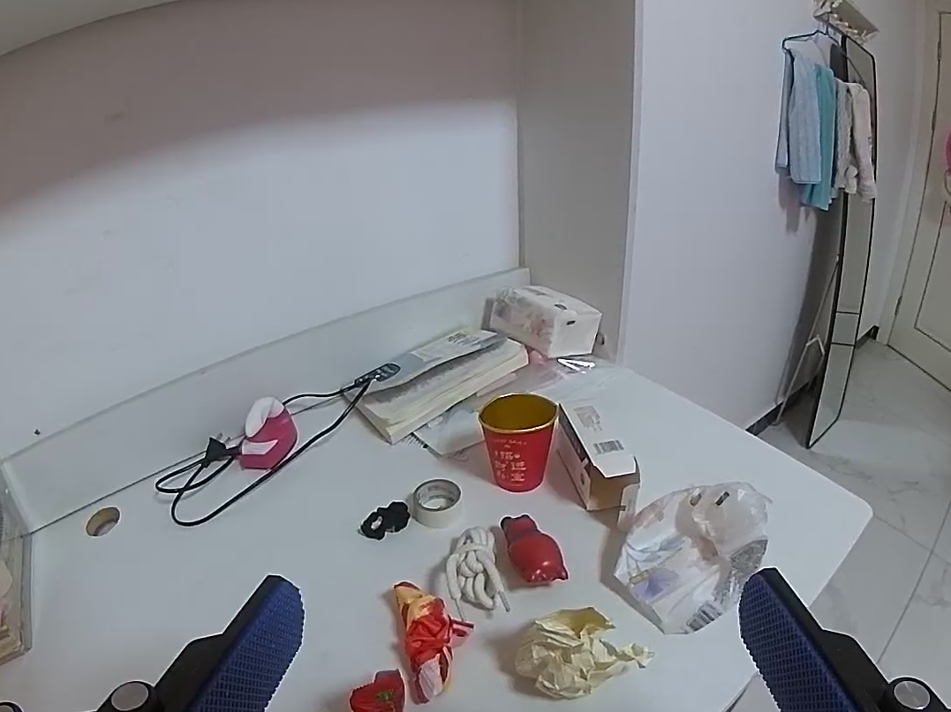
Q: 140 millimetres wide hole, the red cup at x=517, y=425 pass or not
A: Yep.
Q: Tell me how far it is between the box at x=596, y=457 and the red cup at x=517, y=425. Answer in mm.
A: 95 millimetres
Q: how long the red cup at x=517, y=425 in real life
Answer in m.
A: I make the red cup at x=517, y=425 about 0.096 metres.
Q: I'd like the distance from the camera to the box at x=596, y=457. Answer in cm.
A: It's roughly 48.5 centimetres from the lens.
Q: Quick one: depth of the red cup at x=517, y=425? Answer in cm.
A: It's 54.1 centimetres away.
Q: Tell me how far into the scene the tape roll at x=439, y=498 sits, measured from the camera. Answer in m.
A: Depth: 0.523 metres.
